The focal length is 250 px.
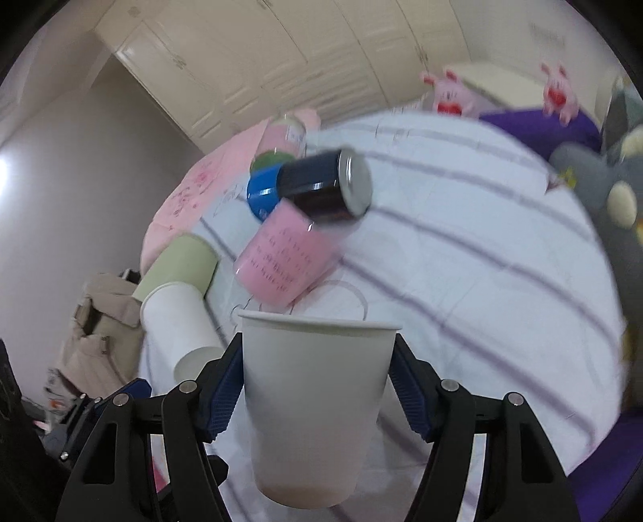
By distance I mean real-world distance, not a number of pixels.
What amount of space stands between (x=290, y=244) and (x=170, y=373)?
0.453 ft

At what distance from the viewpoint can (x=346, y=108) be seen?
1.56 meters

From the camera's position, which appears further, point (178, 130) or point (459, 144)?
point (178, 130)

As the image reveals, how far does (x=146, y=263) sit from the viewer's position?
0.97 m

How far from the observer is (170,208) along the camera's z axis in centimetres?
101.5

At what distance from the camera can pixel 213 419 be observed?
0.06m

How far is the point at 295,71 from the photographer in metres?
1.33

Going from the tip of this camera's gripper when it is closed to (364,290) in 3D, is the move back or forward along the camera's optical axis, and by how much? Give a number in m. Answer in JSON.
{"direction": "forward", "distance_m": 0.047}

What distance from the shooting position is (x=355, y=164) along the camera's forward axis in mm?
192

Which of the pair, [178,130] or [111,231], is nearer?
[111,231]

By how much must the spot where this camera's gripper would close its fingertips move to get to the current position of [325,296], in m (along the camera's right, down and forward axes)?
(0.005, -0.020, 0.061)

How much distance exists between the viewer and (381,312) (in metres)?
0.16

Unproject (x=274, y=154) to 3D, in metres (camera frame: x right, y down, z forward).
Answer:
(-0.049, -0.137, 0.256)

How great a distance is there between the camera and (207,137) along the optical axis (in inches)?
69.57

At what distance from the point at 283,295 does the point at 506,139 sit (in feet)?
0.93

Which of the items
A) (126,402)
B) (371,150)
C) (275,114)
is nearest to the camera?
(126,402)

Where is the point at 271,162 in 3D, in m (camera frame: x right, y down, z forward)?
(-0.052, -0.126, 0.256)

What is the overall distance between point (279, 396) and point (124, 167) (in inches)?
119.18

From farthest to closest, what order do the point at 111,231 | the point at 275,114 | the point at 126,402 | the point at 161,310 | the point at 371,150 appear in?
the point at 111,231
the point at 275,114
the point at 371,150
the point at 161,310
the point at 126,402

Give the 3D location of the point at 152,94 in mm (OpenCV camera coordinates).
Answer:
(-1389, -1522, 1306)

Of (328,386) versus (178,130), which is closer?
(328,386)

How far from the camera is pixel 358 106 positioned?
154.3cm

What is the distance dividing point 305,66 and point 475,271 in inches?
73.80

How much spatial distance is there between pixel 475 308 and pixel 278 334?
11.8 centimetres

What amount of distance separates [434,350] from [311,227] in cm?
11.2

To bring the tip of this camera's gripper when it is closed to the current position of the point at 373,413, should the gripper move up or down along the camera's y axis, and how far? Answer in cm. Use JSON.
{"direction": "down", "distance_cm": 2.3}

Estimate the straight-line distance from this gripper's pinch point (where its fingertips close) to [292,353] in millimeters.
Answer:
47
